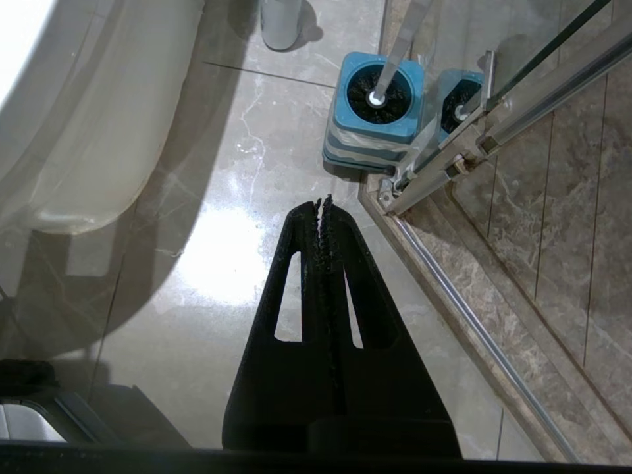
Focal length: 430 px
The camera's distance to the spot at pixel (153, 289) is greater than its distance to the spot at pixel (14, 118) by 13.8 in.
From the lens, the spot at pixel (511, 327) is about 24.3 in away.
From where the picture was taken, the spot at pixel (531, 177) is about 26.9 in away.
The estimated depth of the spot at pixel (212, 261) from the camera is 24.7 in.
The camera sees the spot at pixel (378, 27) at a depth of 28.4 in.
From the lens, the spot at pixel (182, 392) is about 23.2 in away.
